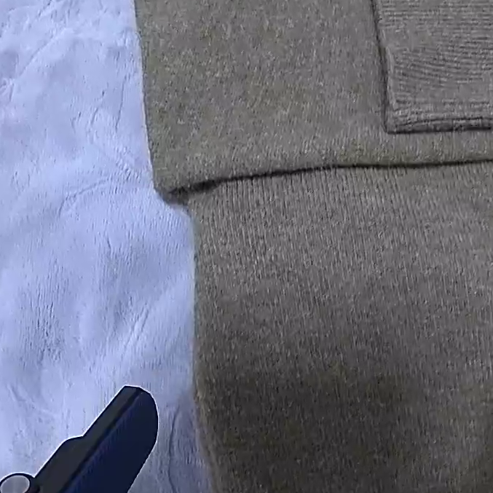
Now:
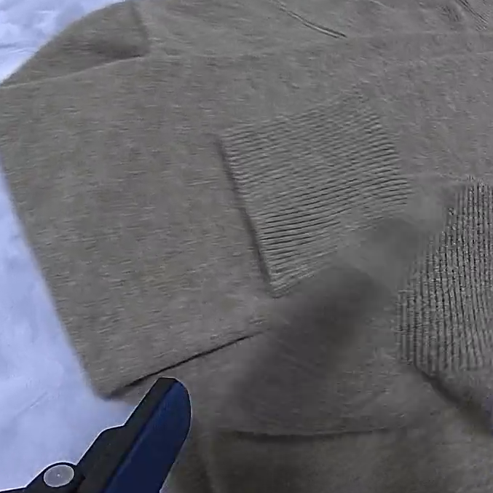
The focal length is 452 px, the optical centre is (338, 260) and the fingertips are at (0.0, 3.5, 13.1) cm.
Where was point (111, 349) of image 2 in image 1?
[188, 142]
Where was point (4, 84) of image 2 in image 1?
out of view
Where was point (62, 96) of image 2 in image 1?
out of view
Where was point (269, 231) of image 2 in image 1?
[402, 63]
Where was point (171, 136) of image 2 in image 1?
out of view
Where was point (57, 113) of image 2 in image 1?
out of view
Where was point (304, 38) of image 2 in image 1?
out of view
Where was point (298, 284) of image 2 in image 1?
[418, 123]
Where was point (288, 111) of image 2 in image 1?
out of view
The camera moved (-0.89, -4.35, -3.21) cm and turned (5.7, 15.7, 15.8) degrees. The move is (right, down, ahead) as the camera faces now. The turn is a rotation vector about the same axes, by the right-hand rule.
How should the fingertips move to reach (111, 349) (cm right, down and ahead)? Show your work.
Match in image 1: (188, 142)
Lens distortion: too large to triangulate
Estimated depth ≈ 17.7 cm
Right of the camera ≈ -9.9 cm
Down from the camera ≈ 3.9 cm
From the fingertips = (right, down, depth) − fingertips = (-9.9, 3.9, 17.7) − (0.0, 3.5, 13.1) = (-9.9, 0.4, 4.6) cm
Between the fingers? no
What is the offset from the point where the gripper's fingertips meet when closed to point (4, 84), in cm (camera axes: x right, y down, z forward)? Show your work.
Match in image 1: out of view, so can't triangulate
Estimated depth ≈ 17.8 cm
Right of the camera ≈ -17.8 cm
Down from the camera ≈ -9.4 cm
From the fingertips = (right, down, depth) − fingertips = (-17.8, -9.4, 17.8) − (0.0, 3.5, 13.1) = (-17.8, -12.9, 4.7) cm
Between the fingers? no
